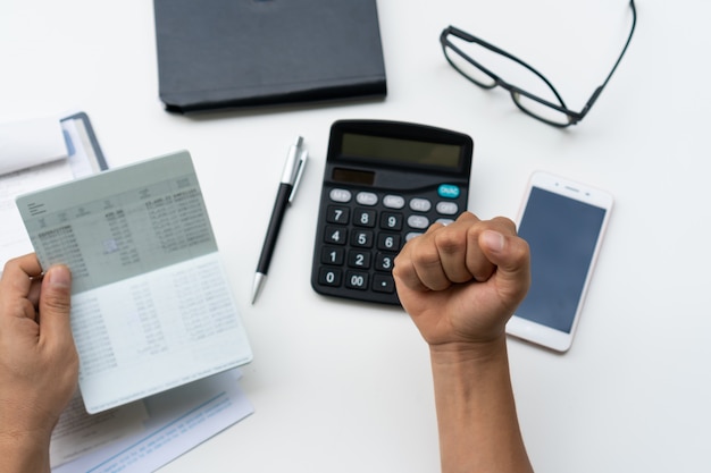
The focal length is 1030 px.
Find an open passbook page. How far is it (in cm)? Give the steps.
Location: (140, 278)
Opposite edges: (101, 174), (176, 385)
Apparent size = √((176 - 101)² + (385 - 174)²) = 224 px
Actual size ≈ 16.9 cm
Distance from the camera = focal length × actual size / apparent size = 1030 × 16.9 / 224 = 77.7 cm
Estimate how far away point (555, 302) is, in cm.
83.0
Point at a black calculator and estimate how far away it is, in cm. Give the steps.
Location: (384, 200)
Opposite edges: (323, 293), (432, 127)
Apparent size = √((432 - 323)² + (293 - 127)²) = 199 px
Actual size ≈ 16.2 cm
Distance from the camera = focal length × actual size / apparent size = 1030 × 16.2 / 199 = 83.8 cm
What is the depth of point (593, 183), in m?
0.86
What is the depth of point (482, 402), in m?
0.78
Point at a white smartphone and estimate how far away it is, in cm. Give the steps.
Location: (559, 255)
Opposite edges: (545, 346), (570, 180)
Apparent size = √((570 - 545)² + (346 - 180)²) = 168 px
Actual size ≈ 13.6 cm
Distance from the camera = focal length × actual size / apparent size = 1030 × 13.6 / 168 = 83.4 cm
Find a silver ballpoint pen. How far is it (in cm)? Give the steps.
Location: (279, 209)
Opposite edges: (252, 303), (301, 137)
Apparent size = √((301 - 252)² + (303 - 137)²) = 173 px
Actual size ≈ 14.1 cm
Distance from the camera = focal length × actual size / apparent size = 1030 × 14.1 / 173 = 83.9 cm
